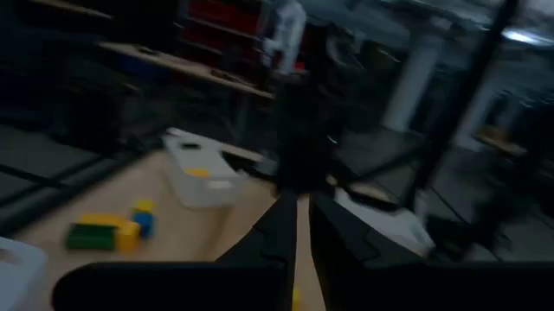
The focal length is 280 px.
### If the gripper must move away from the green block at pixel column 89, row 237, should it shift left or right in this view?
right

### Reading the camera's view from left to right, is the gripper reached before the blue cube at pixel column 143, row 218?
no

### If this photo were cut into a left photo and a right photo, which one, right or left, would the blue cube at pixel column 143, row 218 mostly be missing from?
right

